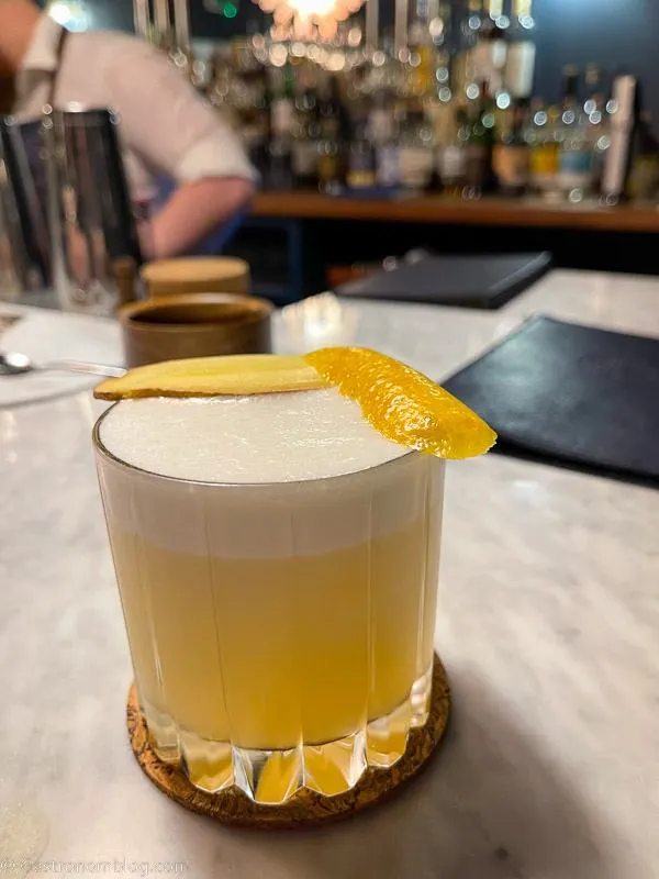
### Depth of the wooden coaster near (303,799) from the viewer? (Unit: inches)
Around 13.8 in.

